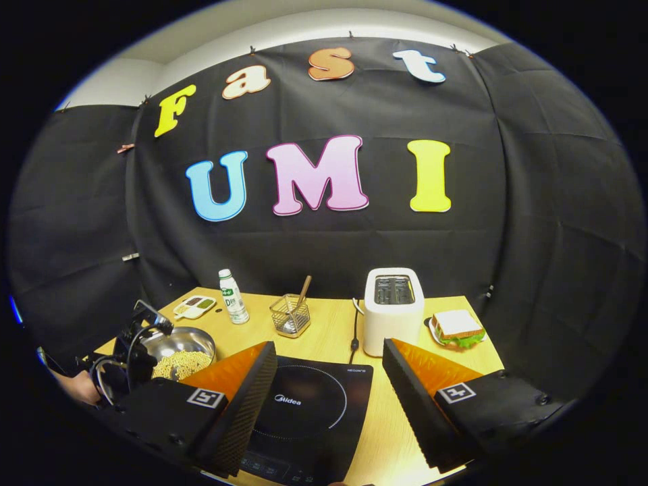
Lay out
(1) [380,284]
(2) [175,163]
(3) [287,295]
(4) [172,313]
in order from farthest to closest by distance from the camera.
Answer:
(2) [175,163] → (4) [172,313] → (3) [287,295] → (1) [380,284]

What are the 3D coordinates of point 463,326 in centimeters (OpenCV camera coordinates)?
(33.1, 22.1, 40.2)

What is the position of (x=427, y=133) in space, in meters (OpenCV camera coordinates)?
(0.415, -0.508, 0.702)

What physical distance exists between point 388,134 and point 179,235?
107.7 centimetres

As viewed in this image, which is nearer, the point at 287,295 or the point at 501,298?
the point at 287,295

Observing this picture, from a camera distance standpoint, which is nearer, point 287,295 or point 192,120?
point 287,295

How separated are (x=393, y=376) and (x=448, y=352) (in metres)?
0.42

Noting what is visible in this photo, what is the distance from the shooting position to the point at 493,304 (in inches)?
29.23

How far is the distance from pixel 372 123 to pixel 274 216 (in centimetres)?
59.0

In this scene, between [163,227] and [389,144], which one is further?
[163,227]

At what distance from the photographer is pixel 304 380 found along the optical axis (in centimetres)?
33.4

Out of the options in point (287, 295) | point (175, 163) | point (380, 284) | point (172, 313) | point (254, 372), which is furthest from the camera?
point (175, 163)

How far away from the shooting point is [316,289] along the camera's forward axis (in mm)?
914

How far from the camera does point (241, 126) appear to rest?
779 mm

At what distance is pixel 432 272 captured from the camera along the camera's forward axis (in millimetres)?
827

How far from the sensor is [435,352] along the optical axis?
39.9 cm

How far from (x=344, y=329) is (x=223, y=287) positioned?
39.1cm

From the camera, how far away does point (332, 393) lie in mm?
296

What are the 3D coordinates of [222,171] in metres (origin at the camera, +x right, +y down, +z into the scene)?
(-0.445, -0.358, 0.836)

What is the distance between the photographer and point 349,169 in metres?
0.79

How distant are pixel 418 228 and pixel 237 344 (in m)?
0.79

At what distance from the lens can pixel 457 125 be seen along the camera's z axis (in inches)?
26.20

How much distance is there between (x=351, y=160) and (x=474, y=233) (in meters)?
0.62
